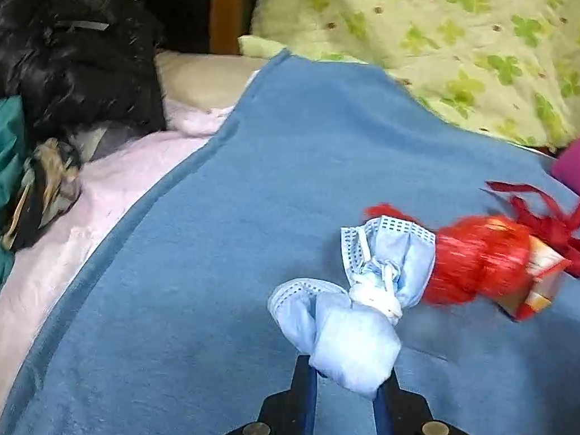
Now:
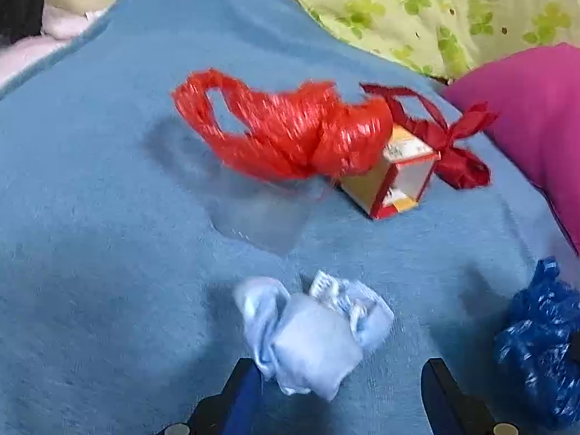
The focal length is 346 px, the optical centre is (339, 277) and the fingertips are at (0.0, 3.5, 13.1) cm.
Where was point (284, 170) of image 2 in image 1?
[458, 298]
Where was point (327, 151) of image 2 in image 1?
[492, 281]
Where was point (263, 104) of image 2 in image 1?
[442, 245]
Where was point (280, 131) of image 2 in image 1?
[456, 268]
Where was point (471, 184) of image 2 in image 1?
out of view
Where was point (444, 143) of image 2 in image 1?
[566, 238]
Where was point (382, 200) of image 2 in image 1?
[523, 304]
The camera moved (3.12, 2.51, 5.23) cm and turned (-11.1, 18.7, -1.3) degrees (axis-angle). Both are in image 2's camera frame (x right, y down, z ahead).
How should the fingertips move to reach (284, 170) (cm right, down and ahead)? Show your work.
Match in image 1: (458, 298)
Lens distortion: too large to triangulate
Estimated depth ~ 16.1 cm
Right of the camera ~ -2.7 cm
Down from the camera ~ -5.2 cm
From the fingertips = (right, down, depth) - fingertips = (-2.7, -5.2, 16.1) - (0.0, 3.5, 13.1) = (-2.7, -8.7, 3.0) cm
If I closed now, would that point be between the fingertips? no
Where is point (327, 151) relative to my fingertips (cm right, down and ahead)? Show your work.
Match in image 1: (492, 281)
Lens distortion: too large to triangulate
Estimated depth ~ 16.1 cm
Right of the camera ~ -0.6 cm
Down from the camera ~ -6.1 cm
From the fingertips = (right, down, depth) - fingertips = (-0.6, -6.1, 16.1) - (0.0, 3.5, 13.1) = (-0.6, -9.6, 3.0) cm
If I closed now, would that point be between the fingertips? no
